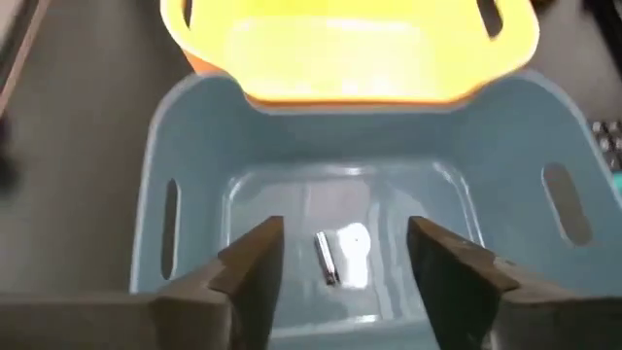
Q1. What's the range from the camera to the silvery battery at 326,258, in m?
A1. Approx. 0.270 metres

Q2. Tell me if point 550,121 is nearer to the camera than 0.089 metres.
A2. Nope

Q3. What's the camera depth reading for point 479,48, in m?
A3. Approx. 0.306 metres

Q4. Answer this for the image: point 381,295 closer to the camera than point 355,39?
A4. Yep

